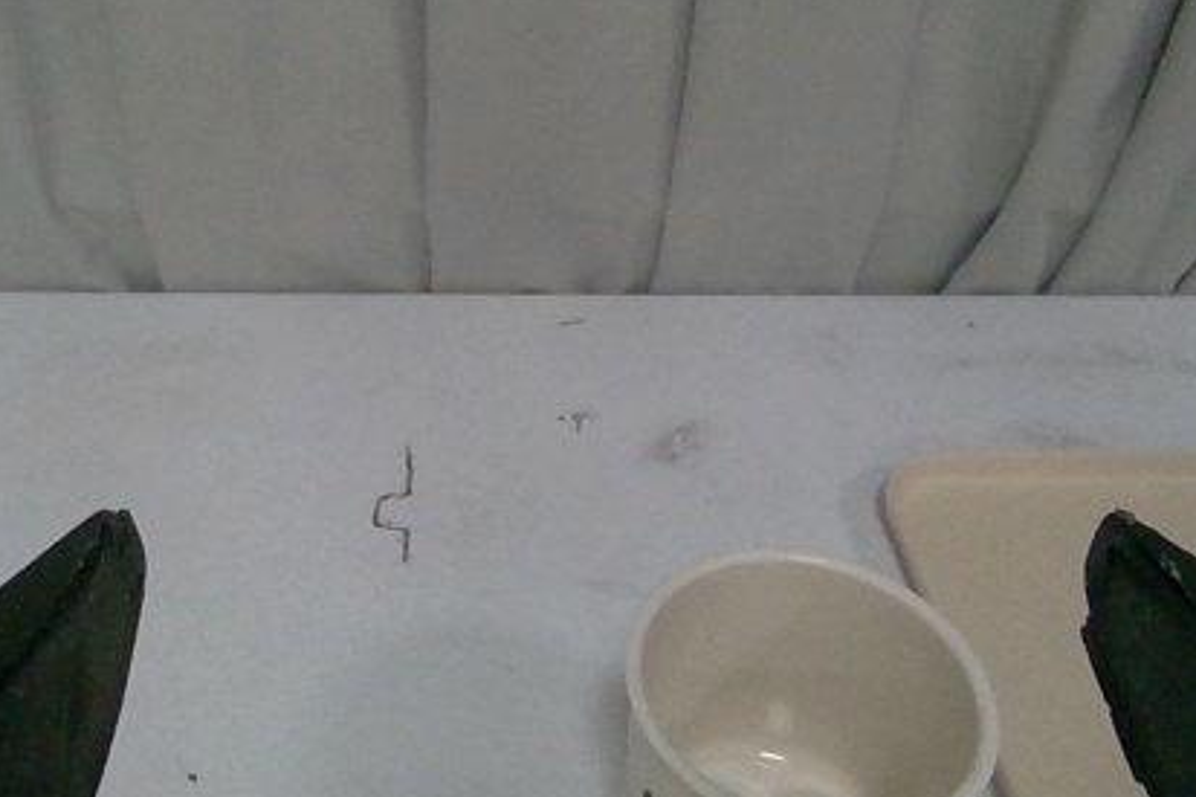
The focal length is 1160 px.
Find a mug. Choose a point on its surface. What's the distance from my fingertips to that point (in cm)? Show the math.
Where the fingertips would meet: pixel (586, 521), depth ≈ 10.2 cm
Mug: pixel (806, 740), depth ≈ 38.1 cm
Ahead = object depth - fingertip depth = 38.1 - 10.2 = 27.9 cm
Right of the fingertips ≈ 9.7 cm
Down from the fingertips ≈ 13.2 cm
Straight-line distance = √(ahead² + right² + down²) = √(27.9² + 9.7² + 13.2²) = 32.4 cm
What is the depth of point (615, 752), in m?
0.383
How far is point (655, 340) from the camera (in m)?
0.594
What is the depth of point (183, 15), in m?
0.511
